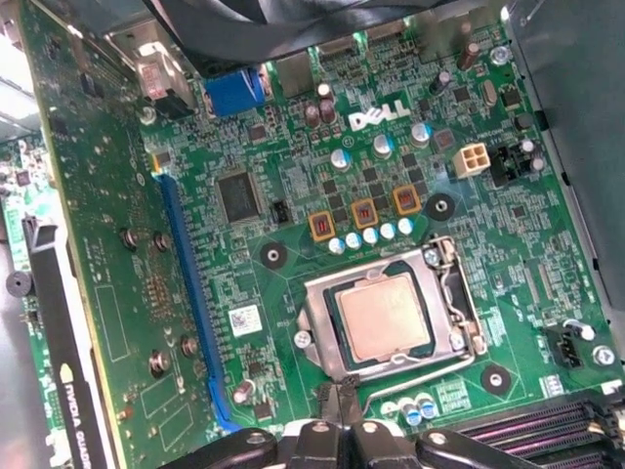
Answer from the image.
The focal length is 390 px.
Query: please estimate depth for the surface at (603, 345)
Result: 156 mm
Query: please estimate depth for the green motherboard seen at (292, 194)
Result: 171 mm
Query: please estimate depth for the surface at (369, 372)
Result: 158 mm
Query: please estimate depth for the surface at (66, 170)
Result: 106 mm
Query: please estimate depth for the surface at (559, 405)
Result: 151 mm
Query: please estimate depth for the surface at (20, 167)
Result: 182 mm
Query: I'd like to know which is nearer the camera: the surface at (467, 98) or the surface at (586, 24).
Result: the surface at (586, 24)
